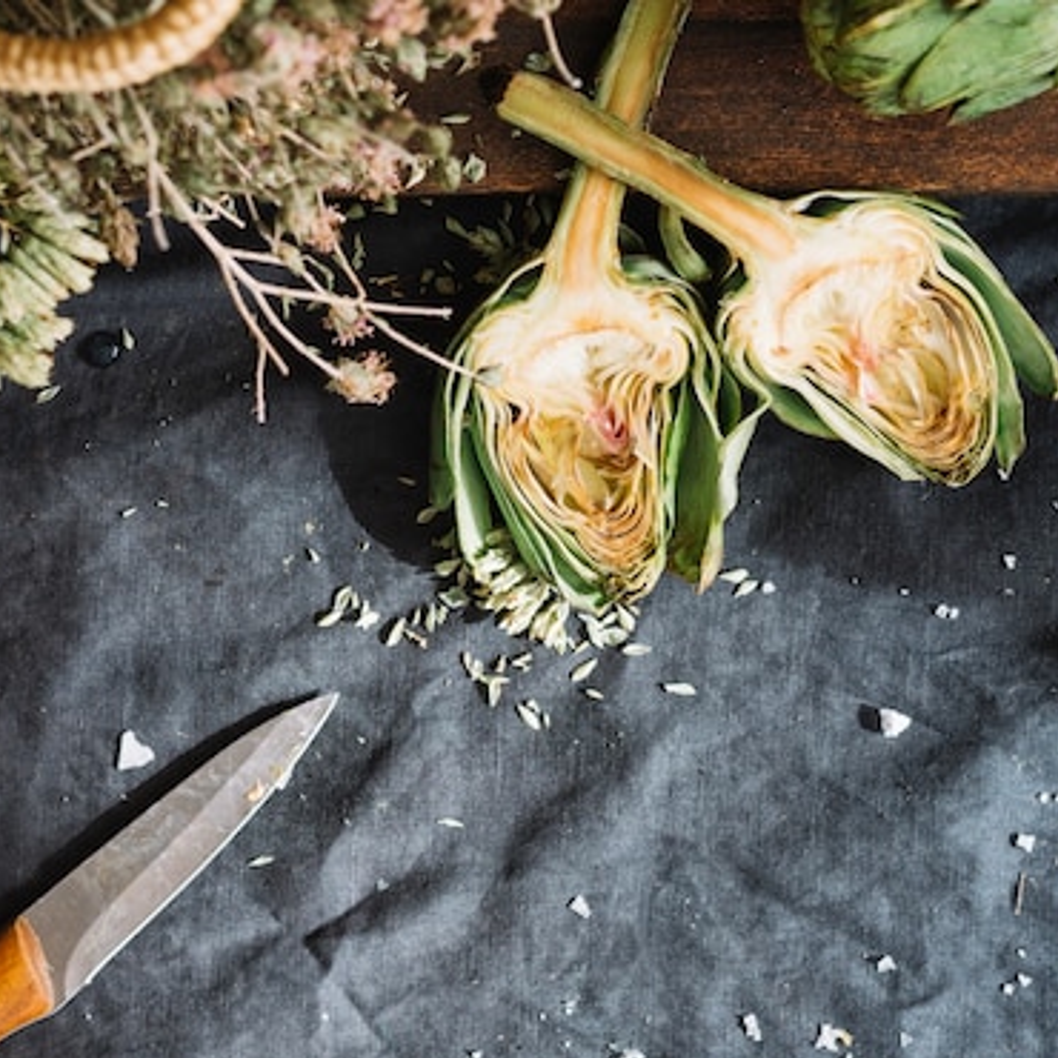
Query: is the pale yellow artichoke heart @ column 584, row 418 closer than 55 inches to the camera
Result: Yes.
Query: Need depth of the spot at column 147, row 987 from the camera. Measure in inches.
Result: 26.2 inches.
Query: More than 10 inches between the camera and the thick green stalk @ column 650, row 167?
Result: Yes.
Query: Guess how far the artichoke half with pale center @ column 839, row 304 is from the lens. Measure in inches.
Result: 24.5 inches.
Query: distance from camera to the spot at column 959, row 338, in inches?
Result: 24.7 inches.
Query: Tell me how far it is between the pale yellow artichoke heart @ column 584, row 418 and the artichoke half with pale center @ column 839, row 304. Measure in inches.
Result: 2.4 inches.
